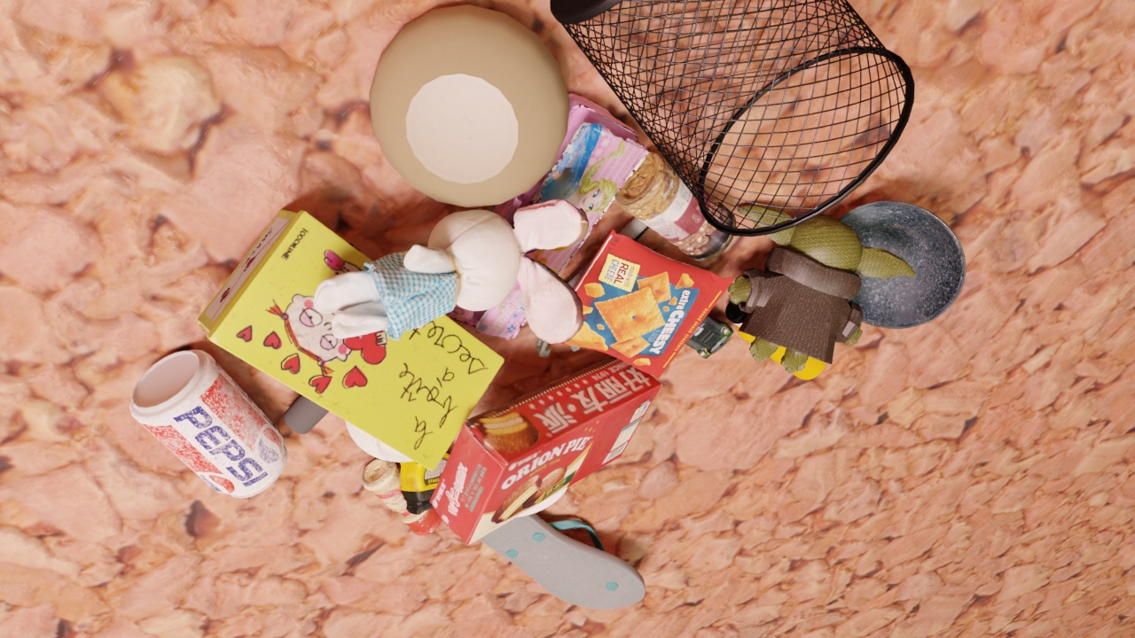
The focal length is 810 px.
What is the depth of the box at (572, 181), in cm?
70.6
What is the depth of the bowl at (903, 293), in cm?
81.9
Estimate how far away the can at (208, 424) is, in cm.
73.3
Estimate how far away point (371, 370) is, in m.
0.636
